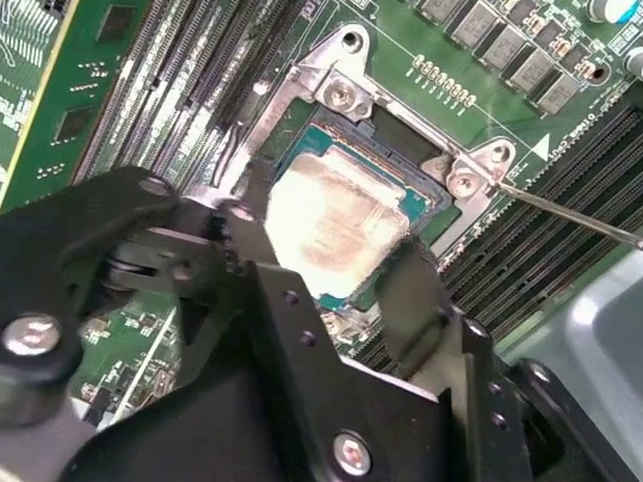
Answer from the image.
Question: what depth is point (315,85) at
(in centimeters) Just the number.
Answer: 13.4

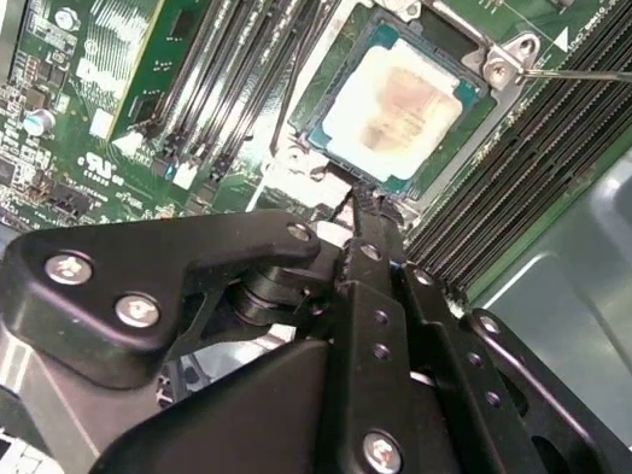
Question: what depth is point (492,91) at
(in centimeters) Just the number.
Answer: 18.1

